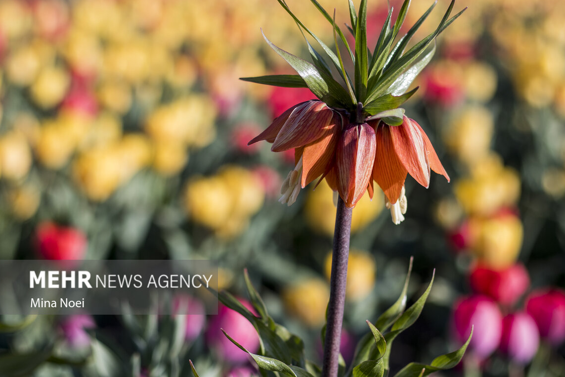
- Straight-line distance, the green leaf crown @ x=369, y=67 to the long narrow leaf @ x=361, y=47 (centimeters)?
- 2.1 cm.
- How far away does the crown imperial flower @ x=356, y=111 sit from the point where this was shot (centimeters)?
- 53.5 cm.
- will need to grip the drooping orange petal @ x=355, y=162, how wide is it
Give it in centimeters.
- 2.2 cm.
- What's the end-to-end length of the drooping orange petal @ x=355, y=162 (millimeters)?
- 49 mm.
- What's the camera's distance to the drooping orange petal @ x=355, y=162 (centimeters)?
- 50.9 cm.
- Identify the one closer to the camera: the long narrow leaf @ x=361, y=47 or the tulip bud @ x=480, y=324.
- The long narrow leaf.
